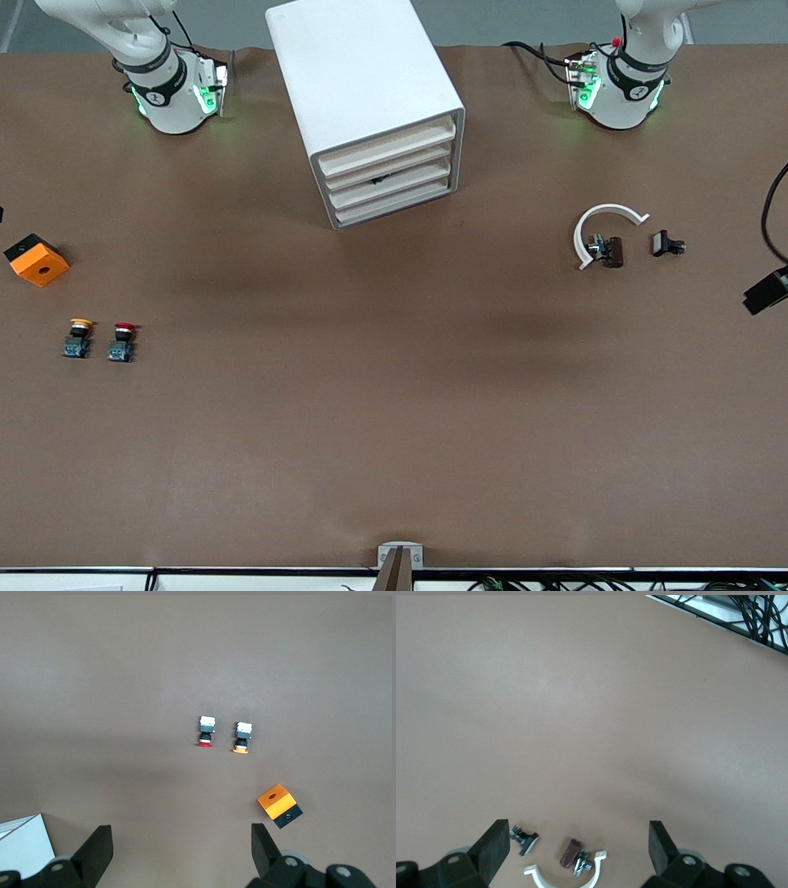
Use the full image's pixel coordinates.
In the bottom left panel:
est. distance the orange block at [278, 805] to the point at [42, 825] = 615mm
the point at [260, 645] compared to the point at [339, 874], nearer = the point at [339, 874]
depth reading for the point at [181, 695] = 598mm
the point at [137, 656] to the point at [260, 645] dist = 304mm
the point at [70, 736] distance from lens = 607mm
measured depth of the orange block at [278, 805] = 564mm
